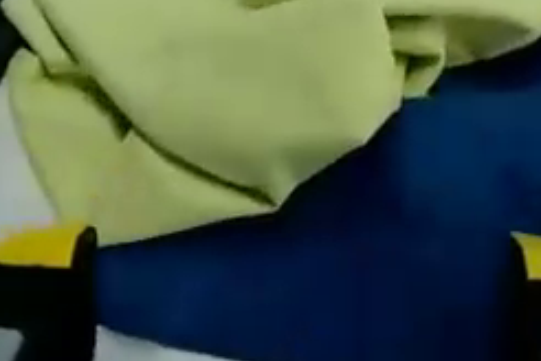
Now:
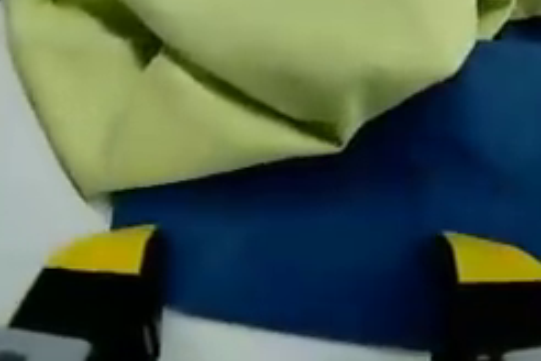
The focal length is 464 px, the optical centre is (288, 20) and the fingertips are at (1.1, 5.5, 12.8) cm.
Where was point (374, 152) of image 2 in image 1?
[318, 206]
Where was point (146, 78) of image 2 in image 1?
[122, 149]
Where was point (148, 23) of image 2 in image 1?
[117, 102]
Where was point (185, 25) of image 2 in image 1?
[147, 103]
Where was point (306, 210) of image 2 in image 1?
[258, 258]
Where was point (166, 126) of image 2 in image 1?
[137, 192]
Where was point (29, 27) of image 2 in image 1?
[29, 103]
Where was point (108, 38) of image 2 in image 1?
[93, 112]
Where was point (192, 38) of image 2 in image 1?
[152, 116]
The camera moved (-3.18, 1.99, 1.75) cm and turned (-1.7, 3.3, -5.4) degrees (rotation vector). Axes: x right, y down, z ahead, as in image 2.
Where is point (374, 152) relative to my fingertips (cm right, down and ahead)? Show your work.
Same point in image 1: (318, 206)
Lens distortion: significant, but it mostly cancels in the depth
With the camera's turn undone = (318, 206) rotated by (1.7, -3.3, 5.4) degrees = (274, 191)
Parallax in x = 274 - 374 = -100 px
Pixels from centre = 274 - 288 = -14 px
Depth = (focal length * move right - pixels from centre * move ahead) / parallax = (464 * (-3.18) - (-14) * 1.75) / (-100) = (-1475.52 - (-24.5)) / (-100) = -1451.02 / (-100) = 14.5 cm
Right of the camera ~ 2.8 cm
Down from the camera ~ 4.3 cm
From the fingertips = (right, down, depth) - fingertips = (2.8, 4.3, 14.5) - (1.1, 5.5, 12.8) = (1.7, -1.2, 1.7) cm
Between the fingers? no
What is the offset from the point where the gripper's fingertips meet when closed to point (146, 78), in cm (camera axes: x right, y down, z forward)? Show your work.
Same point in image 1: (122, 149)
Lens distortion: too large to triangulate
Depth by eye ~ 15.2 cm
Right of the camera ~ -4.9 cm
Down from the camera ~ 2.0 cm
From the fingertips = (right, down, depth) - fingertips = (-4.9, 2.0, 15.2) - (1.1, 5.5, 12.8) = (-6.0, -3.5, 2.4) cm
Between the fingers? no
